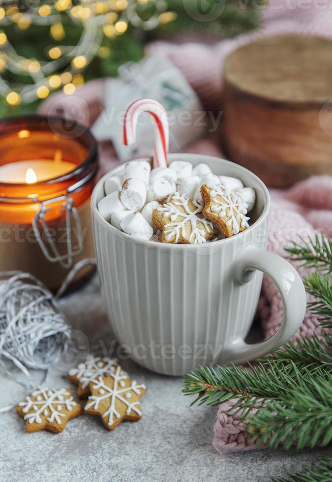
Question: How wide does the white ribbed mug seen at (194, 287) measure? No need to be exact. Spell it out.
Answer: five inches

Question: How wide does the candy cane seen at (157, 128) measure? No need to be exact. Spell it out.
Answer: one inch

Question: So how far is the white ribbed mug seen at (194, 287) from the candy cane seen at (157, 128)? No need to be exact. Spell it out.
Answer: four inches

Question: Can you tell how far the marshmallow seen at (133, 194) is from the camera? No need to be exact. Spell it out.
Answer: eighteen inches

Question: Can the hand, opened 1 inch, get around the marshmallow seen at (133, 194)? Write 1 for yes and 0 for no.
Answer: 1

